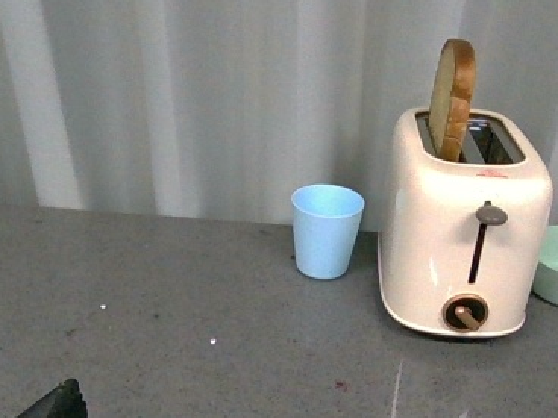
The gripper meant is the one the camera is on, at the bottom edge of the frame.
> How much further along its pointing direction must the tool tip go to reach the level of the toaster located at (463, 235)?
Looking down the gripper's axis, the fingertips are behind the toaster located at (463, 235) by 375 mm.
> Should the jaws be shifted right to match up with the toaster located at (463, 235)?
Yes
